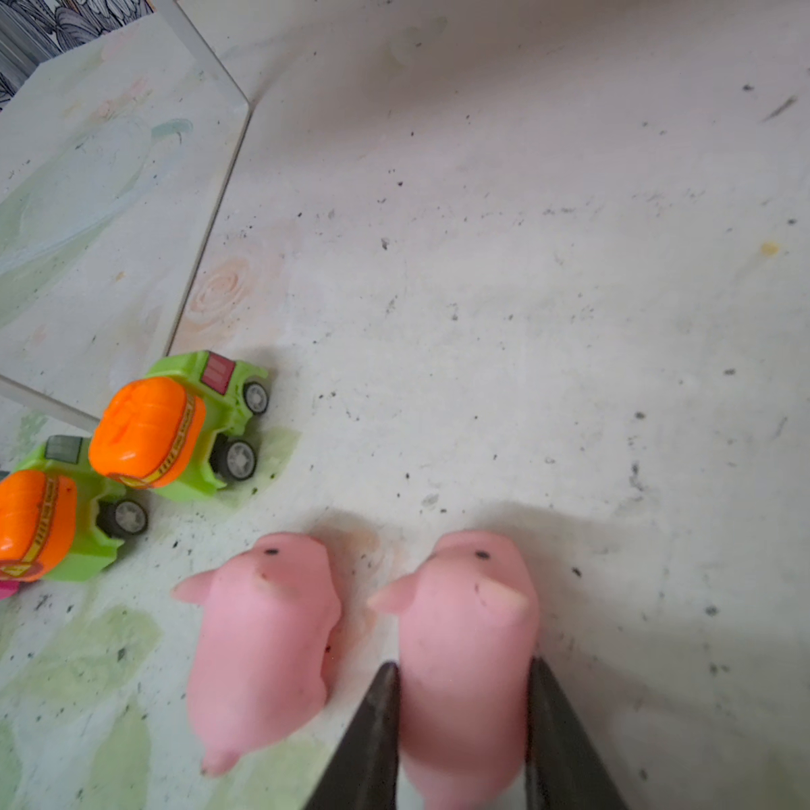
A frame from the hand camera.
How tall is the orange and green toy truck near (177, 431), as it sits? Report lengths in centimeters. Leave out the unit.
3.8

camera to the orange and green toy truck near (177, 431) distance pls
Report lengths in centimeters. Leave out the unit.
13.1

